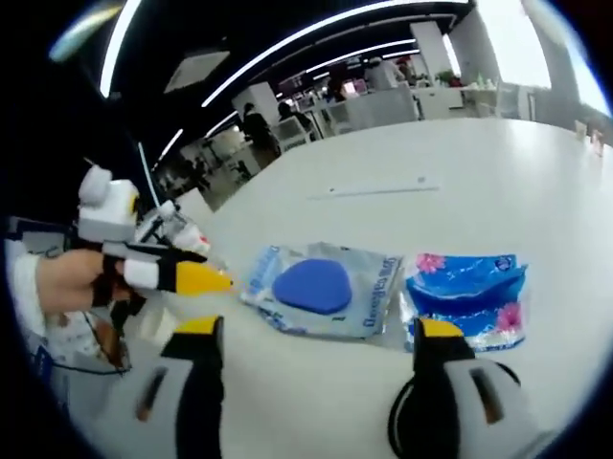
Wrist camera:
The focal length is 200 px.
[request] Estimate how far the sponge packet at pixel (326, 292) lies from point (382, 386) in the physical scene.
(1) 12.7cm (2) 18.6cm
[reply] (1)
[request] Estimate how far the floral pack at pixel (469, 296) lies from point (263, 144) in the physical scene.
(1) 375.9cm (2) 186.2cm
[reply] (1)
[request] Estimate how far point (448, 163) lies from point (339, 390) in the physical scene.
(1) 90.6cm (2) 46.4cm
[reply] (2)
[request] Estimate how far point (236, 272) lies from point (364, 235) in the physical scene.
(1) 47.2cm (2) 6.2cm (3) 24.1cm (4) 12.3cm
[reply] (3)
[request] Along the viewing direction, how far away is point (339, 390)?
(1) 27.4cm (2) 14.1cm
[reply] (2)
